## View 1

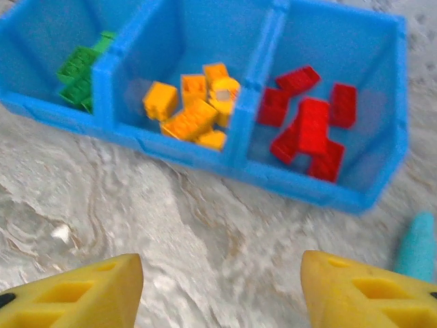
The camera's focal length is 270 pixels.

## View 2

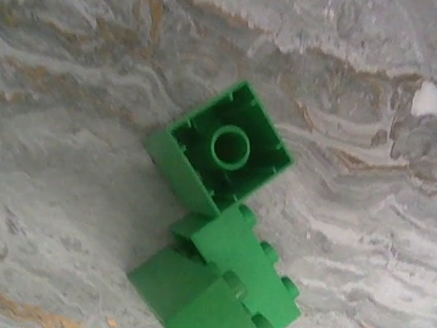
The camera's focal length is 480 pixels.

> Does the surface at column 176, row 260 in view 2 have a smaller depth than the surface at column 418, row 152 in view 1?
yes
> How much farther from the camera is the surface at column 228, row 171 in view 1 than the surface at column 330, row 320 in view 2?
0.087 m
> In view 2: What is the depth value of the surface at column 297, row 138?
about 0.204 m
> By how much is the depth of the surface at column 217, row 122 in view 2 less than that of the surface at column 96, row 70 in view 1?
0.114 m
